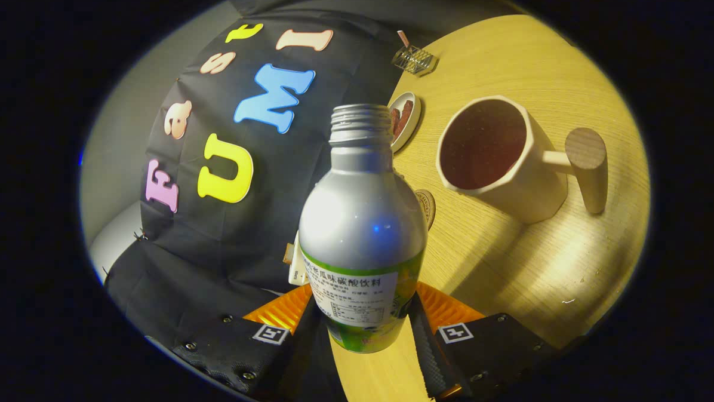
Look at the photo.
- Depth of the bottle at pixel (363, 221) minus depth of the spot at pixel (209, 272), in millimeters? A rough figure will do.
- About -652 mm.
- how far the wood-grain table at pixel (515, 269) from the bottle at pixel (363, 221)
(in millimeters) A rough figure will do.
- About 156 mm.
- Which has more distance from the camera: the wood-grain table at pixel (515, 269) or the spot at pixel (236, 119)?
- The spot at pixel (236, 119).
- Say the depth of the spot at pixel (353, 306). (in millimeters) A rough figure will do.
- About 85 mm.
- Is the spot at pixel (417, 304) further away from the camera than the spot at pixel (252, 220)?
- No.
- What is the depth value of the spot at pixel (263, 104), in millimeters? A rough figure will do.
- About 627 mm.
